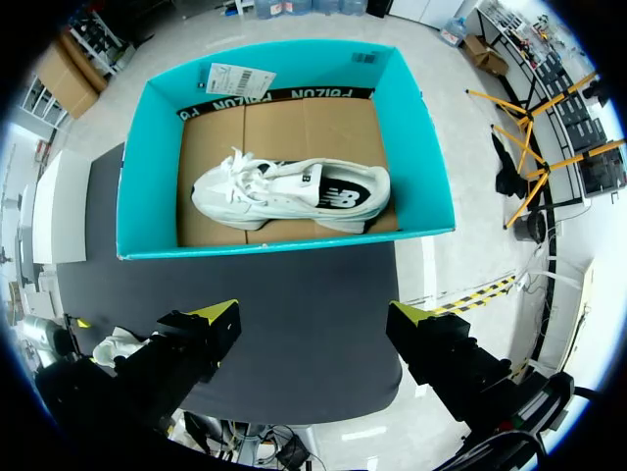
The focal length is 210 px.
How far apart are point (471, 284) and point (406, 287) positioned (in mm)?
574

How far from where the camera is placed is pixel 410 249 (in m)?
1.12

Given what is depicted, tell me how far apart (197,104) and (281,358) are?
50.0 centimetres

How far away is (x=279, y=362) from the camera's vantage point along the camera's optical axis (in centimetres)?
31.9

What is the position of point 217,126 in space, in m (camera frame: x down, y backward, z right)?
(-0.205, -0.334, -0.191)

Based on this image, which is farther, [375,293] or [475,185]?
[475,185]

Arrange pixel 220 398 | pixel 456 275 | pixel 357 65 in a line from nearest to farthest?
1. pixel 357 65
2. pixel 220 398
3. pixel 456 275

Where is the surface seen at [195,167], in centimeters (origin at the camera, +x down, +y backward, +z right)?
(-12.0, -32.8, -22.4)

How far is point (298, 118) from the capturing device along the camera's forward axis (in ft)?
1.12

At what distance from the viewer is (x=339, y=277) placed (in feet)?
1.09

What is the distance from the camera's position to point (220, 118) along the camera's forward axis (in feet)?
1.10

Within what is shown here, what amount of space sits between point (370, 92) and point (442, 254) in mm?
1139

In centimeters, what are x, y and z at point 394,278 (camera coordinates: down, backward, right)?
(8.1, -33.6, 13.7)

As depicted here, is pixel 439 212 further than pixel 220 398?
No

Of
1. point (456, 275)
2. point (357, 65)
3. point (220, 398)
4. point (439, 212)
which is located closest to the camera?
point (439, 212)

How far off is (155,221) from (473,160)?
1821 millimetres

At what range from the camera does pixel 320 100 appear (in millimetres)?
345

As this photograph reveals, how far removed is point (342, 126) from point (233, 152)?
203mm

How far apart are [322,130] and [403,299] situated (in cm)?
108.4

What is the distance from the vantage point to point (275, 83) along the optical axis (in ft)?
0.95

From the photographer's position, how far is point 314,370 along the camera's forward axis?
32.1 centimetres

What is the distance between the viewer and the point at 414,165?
0.25 metres

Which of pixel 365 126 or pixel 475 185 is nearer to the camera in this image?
pixel 365 126
